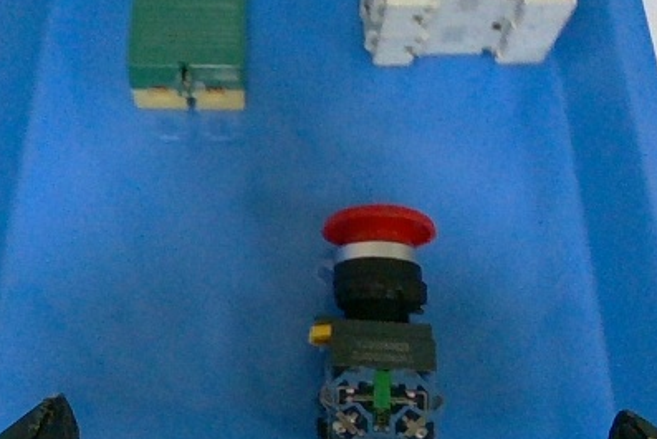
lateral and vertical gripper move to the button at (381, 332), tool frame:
Right by 2.5 cm, down by 4.9 cm.
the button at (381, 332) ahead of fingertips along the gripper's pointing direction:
8.8 cm.
